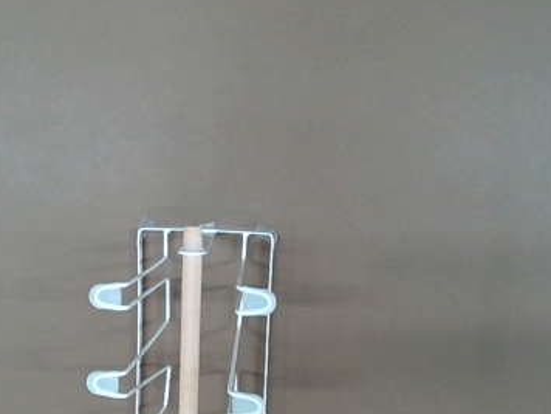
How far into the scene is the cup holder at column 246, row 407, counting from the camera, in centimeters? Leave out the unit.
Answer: 43.4
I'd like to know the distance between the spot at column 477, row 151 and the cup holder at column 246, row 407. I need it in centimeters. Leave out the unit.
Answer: 33.5
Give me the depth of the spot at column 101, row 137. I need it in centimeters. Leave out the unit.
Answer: 58.0
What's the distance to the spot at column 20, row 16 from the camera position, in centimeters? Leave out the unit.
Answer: 57.3
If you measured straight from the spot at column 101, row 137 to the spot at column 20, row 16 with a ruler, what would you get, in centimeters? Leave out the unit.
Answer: 13.8
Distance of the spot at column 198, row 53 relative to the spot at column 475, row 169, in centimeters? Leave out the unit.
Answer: 28.7
